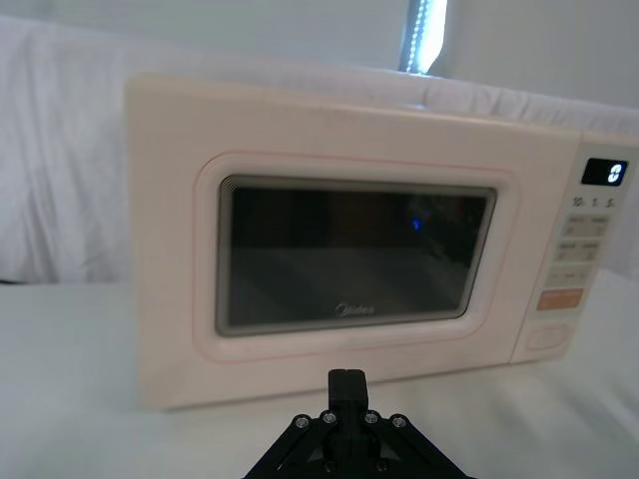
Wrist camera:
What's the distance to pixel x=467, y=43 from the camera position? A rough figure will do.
85 cm.
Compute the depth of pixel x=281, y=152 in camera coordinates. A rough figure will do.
25 cm.
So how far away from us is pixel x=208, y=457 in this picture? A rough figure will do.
28 cm.
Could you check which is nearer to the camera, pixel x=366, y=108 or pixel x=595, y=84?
Pixel x=366, y=108.
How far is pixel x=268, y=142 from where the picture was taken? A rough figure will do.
25 cm.
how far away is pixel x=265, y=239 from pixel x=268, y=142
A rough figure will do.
7 cm.
